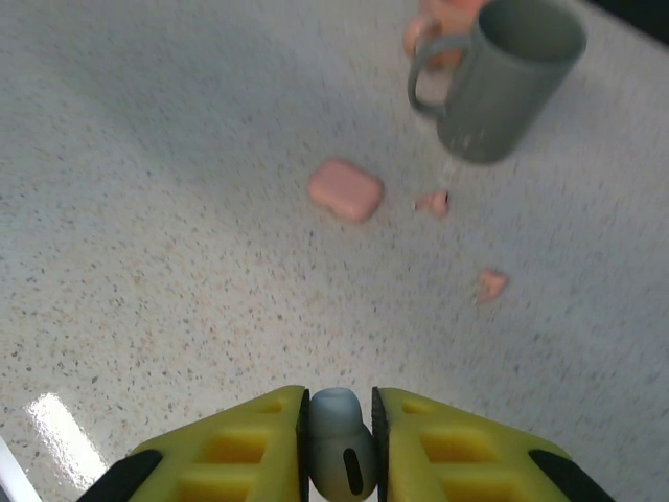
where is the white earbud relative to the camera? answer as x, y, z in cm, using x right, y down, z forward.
[0.1, 3.9, 8.0]
